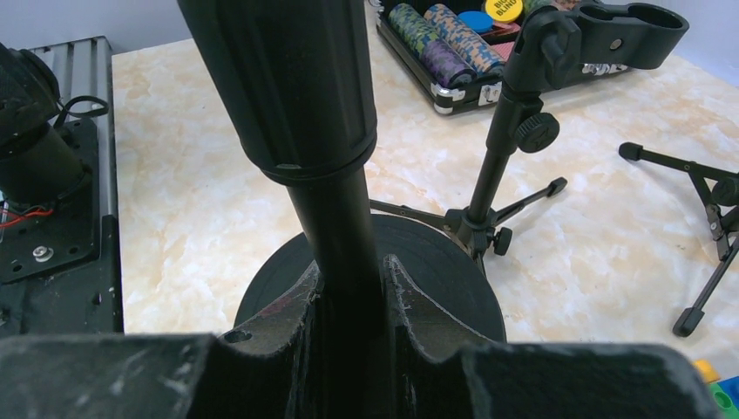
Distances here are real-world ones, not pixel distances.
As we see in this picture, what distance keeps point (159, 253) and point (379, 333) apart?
264 mm

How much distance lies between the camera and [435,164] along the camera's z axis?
38.1cm

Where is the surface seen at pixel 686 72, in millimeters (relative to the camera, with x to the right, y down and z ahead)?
(408, -179, 480)

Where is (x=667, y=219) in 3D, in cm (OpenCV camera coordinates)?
(26.9, 0.7, 33.6)

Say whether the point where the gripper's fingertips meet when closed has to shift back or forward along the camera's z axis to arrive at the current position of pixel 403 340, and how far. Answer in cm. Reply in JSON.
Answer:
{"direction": "back", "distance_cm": 7.6}

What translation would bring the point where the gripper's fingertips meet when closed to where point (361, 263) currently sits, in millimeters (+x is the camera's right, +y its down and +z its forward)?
(2, -6, -42)

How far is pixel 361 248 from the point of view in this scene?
10.3 centimetres

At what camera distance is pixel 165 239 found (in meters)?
0.328

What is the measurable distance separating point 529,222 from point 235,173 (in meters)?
0.284

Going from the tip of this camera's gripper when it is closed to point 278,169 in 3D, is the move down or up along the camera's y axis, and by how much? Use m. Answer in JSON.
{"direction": "up", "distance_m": 0.029}

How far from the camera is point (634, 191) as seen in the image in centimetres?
35.7

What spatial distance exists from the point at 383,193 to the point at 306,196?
0.904 ft

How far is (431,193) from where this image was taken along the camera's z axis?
358mm

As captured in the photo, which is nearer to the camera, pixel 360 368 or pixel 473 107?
pixel 360 368

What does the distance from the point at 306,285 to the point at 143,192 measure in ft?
1.069

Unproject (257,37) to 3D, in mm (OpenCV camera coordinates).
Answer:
(-17, -27, 58)

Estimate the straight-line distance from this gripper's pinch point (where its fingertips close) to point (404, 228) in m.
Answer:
0.036

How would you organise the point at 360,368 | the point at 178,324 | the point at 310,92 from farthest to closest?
the point at 178,324 > the point at 360,368 > the point at 310,92

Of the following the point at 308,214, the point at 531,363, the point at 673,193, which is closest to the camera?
the point at 531,363

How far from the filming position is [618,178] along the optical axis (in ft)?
1.206

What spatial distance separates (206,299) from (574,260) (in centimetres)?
29.9

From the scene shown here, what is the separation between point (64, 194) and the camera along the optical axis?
33.9 cm

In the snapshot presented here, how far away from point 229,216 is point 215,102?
18.2cm

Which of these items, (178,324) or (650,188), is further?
(650,188)

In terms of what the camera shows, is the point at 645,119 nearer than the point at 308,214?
No

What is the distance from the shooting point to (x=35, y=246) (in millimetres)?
310

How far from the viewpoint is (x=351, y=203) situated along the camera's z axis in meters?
0.090
